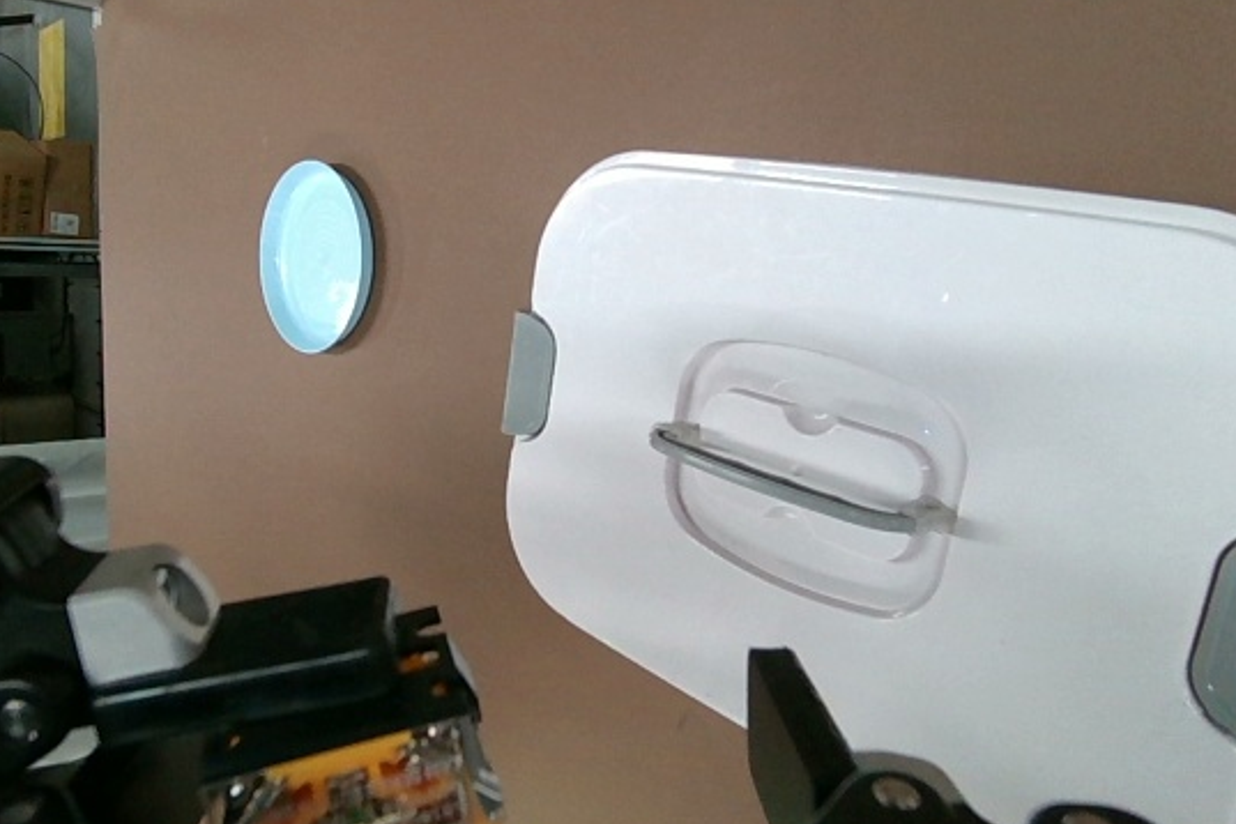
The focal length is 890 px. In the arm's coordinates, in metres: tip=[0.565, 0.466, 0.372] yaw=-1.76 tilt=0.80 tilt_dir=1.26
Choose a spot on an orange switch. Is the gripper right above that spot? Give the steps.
Orange switch: at (355, 818)
Where the gripper would land: (944, 490)
Error right in the image ≈ 0.022 m, after correcting for the viewing angle (in raw pixels, the point is left of the landing spot)
Error up in the image ≈ -0.003 m
Image right, in the arm's axes = (cos(yaw), sin(yaw)) = (cos(-1.76), sin(-1.76)) = (-0.188, -0.982)
Image up, in the arm's axes = (-sin(yaw), cos(yaw)) = (0.982, -0.188)
Move = error right * image right + error up * image up = 0.022 * (-0.188, -0.982) + (-0.003) * (0.982, -0.188) = (-0.007, -0.021) m
Goal = tip + move = (0.565, 0.466) + (-0.007, -0.021) = (0.558, 0.445) m
Distance to move = sqrt((-0.007)^2 + (-0.021)^2) = 0.022 m
Lined up (within 0.02 m)? 0.022 >= 0.02, so no
